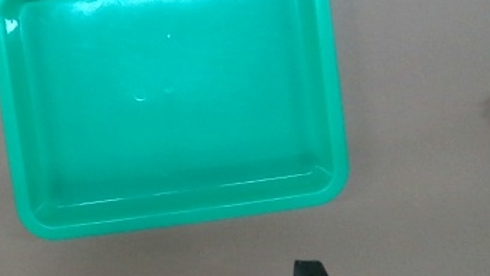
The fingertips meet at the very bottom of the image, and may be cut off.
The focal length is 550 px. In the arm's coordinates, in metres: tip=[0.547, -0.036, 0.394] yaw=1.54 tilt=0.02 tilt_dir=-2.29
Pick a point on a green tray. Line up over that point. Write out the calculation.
Green tray: at (168, 84)
Spot straight below the gripper: (166, 96)
Gap right in the picture ≈ 0.003 m
Gap up in the picture ≈ 0.013 m
Picture right, in the arm's axes = (cos(yaw), sin(yaw)) = (cos(1.54), sin(1.54)) = (0.031, 1.000)
Picture up, in the arm's axes = (-sin(yaw), cos(yaw)) = (-1.000, 0.031)
Move = gap right × picture right + gap up × picture up = 0.003 × (0.031, 1.000) + 0.013 × (-1.000, 0.031) = (-0.013, 0.003) m
Goal = tip + move = (0.547, -0.036) + (-0.013, 0.003) = (0.534, -0.033) m
Distance to move = √((-0.013)² + 0.003²) = 0.013 m
Lined up already (within 0.02 m)? 0.013 < 0.02, so yes
